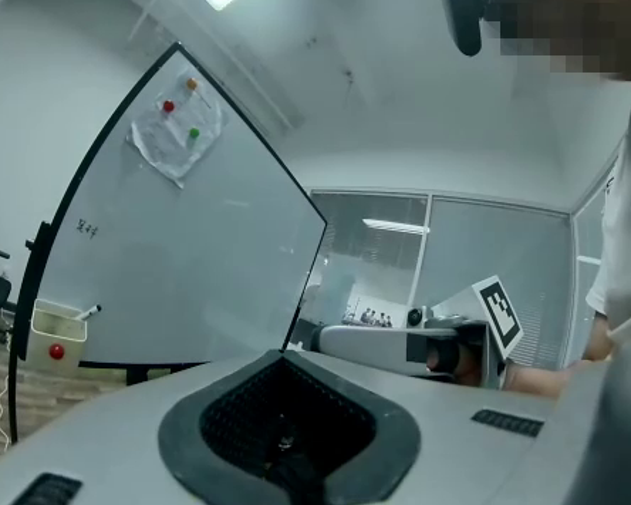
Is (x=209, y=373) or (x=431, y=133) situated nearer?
(x=209, y=373)

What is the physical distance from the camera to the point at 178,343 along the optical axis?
0.591 m

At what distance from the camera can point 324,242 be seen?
7.073 feet

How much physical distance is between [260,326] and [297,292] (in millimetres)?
334

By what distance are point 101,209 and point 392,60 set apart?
275.1cm

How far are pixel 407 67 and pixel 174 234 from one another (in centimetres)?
270.9

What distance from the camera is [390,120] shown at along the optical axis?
87.19 inches

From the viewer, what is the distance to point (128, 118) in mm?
334

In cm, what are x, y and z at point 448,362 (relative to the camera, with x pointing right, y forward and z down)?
(10.2, 14.4, 8.1)

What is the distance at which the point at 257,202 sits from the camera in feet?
2.639

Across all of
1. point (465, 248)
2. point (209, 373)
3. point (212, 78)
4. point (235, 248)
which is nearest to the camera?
point (209, 373)

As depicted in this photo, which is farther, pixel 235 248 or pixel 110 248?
pixel 235 248

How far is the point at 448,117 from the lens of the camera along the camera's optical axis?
75.64 inches

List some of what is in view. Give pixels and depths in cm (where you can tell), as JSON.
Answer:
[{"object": "marker", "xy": [85, 313], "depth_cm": 29.7}, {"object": "small white box", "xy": [58, 332]}, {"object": "whiteboard", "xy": [179, 251], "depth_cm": 54.7}]

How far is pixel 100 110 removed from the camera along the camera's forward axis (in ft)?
3.748

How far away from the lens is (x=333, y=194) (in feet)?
7.437

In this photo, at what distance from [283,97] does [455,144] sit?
2.218 meters

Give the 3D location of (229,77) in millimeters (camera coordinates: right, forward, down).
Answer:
(-1009, 2100, -2236)
